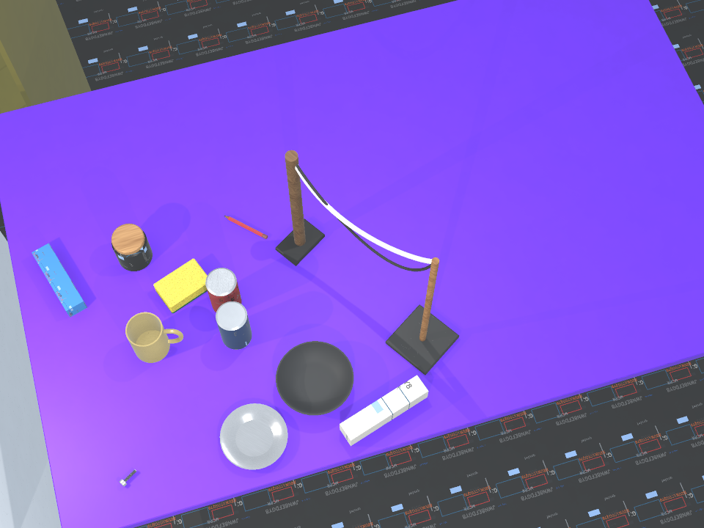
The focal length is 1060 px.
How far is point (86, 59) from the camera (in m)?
3.602
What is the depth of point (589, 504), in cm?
297.0
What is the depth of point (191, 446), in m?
2.222
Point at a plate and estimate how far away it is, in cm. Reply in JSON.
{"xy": [254, 436], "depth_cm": 222.6}
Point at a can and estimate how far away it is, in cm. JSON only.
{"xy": [234, 325], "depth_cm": 220.4}
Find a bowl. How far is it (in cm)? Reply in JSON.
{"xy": [314, 378], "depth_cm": 228.0}
